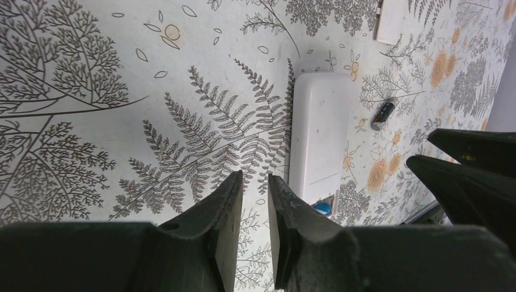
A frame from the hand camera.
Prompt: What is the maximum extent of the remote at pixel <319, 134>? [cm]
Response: approx. 10.1 cm

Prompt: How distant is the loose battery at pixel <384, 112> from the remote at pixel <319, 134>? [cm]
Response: approx. 11.7 cm

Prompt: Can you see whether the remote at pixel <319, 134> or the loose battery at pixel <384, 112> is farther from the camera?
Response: the loose battery

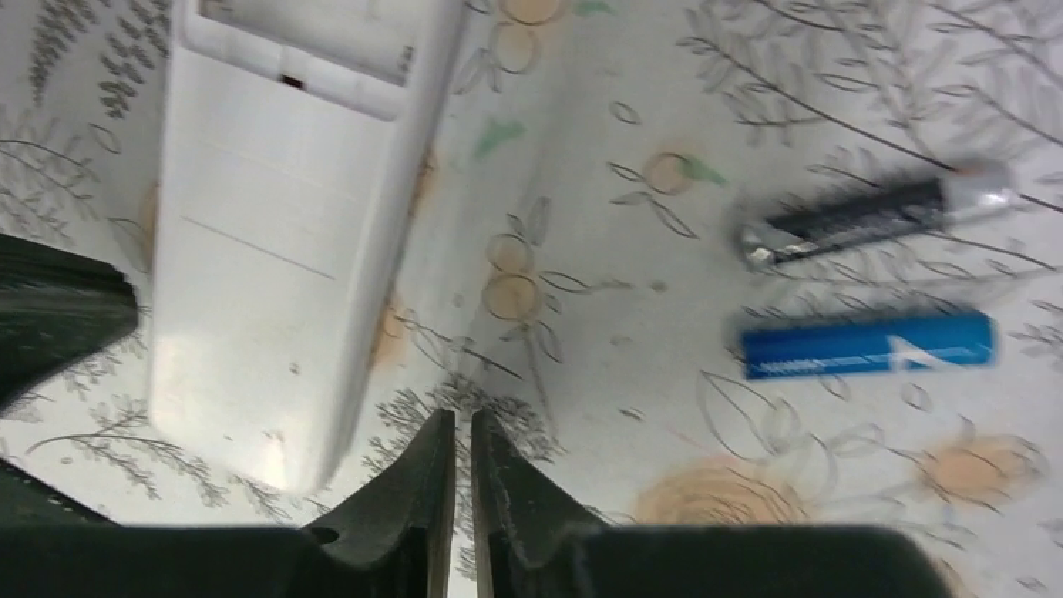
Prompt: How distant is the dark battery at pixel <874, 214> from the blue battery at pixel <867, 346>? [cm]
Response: approx. 2.5 cm

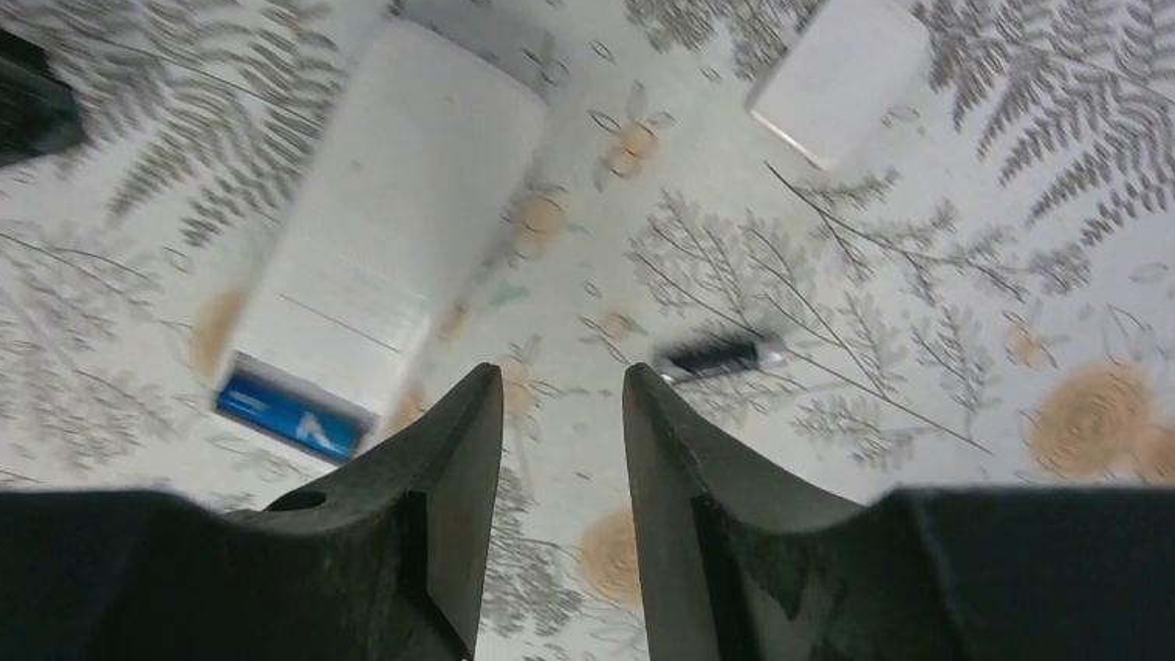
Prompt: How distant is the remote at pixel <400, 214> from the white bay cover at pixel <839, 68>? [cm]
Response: approx. 13.4 cm

